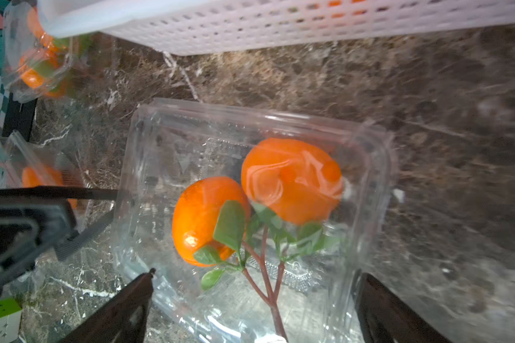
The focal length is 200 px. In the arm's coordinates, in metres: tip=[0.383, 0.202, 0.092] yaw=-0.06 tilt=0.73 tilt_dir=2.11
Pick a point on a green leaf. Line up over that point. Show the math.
Green leaf: pixel (210, 279)
Going straight down, the gripper lands at: (297, 245)
Error right in the image: about -0.055 m
Error up in the image: about -0.020 m
Image right, in the arm's axes = (cos(yaw), sin(yaw)) = (cos(-0.06), sin(-0.06)) = (0.998, -0.060)
Image up, in the arm's axes = (-sin(yaw), cos(yaw)) = (0.060, 0.998)
Move = error right * image right + error up * image up = -0.055 * (0.998, -0.060) + (-0.020) * (0.060, 0.998) = (-0.056, -0.017) m
Goal = tip + move = (0.383, 0.202) + (-0.056, -0.017) = (0.327, 0.185) m
Length of the move = sqrt((-0.056)^2 + (-0.017)^2) = 0.059 m
Already lined up (within 0.02 m)? 0.059 >= 0.02, so no
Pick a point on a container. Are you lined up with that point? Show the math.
Container: pixel (190, 142)
Going straight down, the gripper lands at: (297, 245)
Error right in the image: about -0.115 m
Error up in the image: about 0.090 m
Image right, in the arm's axes = (cos(yaw), sin(yaw)) = (cos(-0.06), sin(-0.06)) = (0.998, -0.060)
Image up, in the arm's axes = (-sin(yaw), cos(yaw)) = (0.060, 0.998)
Move = error right * image right + error up * image up = -0.115 * (0.998, -0.060) + 0.090 * (0.060, 0.998) = (-0.109, 0.097) m
Goal = tip + move = (0.383, 0.202) + (-0.109, 0.097) = (0.274, 0.299) m
Length of the move = sqrt((-0.109)^2 + 0.097^2) = 0.146 m
Lined up (within 0.02 m)? 0.146 >= 0.02, so no
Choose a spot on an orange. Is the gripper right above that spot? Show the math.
Orange: pixel (190, 216)
Going straight down, the gripper lands at: (297, 245)
Error right in the image: about -0.052 m
Error up in the image: about 0.025 m
Image right, in the arm's axes = (cos(yaw), sin(yaw)) = (cos(-0.06), sin(-0.06)) = (0.998, -0.060)
Image up, in the arm's axes = (-sin(yaw), cos(yaw)) = (0.060, 0.998)
Move = error right * image right + error up * image up = -0.052 * (0.998, -0.060) + 0.025 * (0.060, 0.998) = (-0.050, 0.028) m
Goal = tip + move = (0.383, 0.202) + (-0.050, 0.028) = (0.333, 0.230) m
Length of the move = sqrt((-0.050)^2 + 0.028^2) = 0.057 m
Lined up (within 0.02 m)? 0.057 >= 0.02, so no
